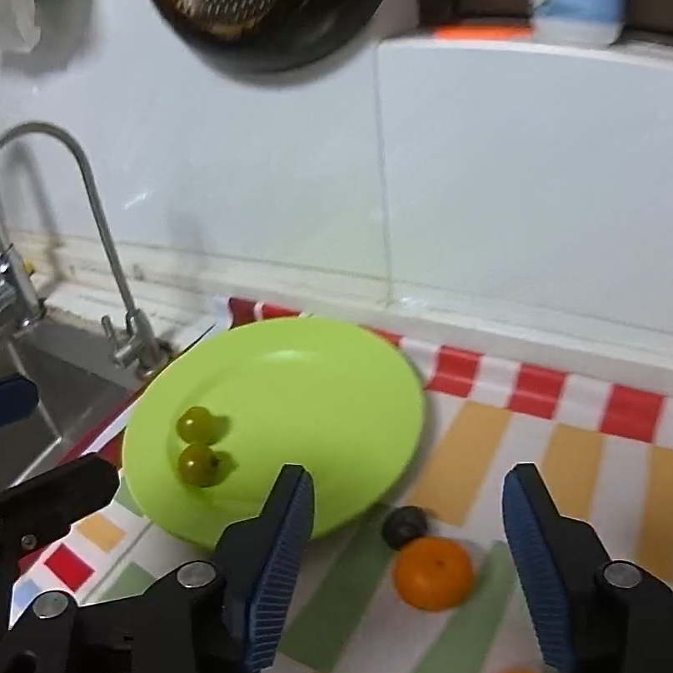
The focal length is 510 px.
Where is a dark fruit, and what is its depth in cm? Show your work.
Location: (403, 526)
Opposite edges: (381, 537), (426, 513)
Span in the image = sqrt((426 - 381)^2 + (537 - 513)^2) = 51 px
Real span: about 2.9 cm
Depth = focal length * real span / span in the image = 510 * 2.9 / 51 = 29.0 cm
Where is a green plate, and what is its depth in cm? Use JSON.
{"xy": [318, 383], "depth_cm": 38.5}
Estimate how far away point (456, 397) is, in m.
0.38
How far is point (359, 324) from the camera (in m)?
0.42
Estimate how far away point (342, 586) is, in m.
0.26
